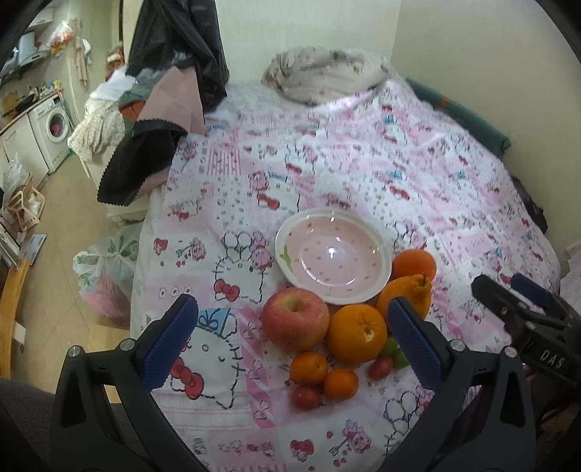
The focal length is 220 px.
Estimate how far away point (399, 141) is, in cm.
73.5
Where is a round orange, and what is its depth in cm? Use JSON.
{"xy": [356, 338], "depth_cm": 23.2}
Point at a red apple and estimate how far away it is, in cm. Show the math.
Pixel: (295, 317)
Endpoints: (261, 319), (329, 319)
Span in the image = 329 - 261 = 68 px
Actual span ≈ 7.9 cm
Depth = focal length × actual span / span in the image = 220 × 7.9 / 68 = 25.6 cm
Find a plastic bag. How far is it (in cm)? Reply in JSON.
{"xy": [105, 269], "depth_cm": 53.3}
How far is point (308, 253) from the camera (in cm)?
38.2
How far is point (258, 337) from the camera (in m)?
0.267
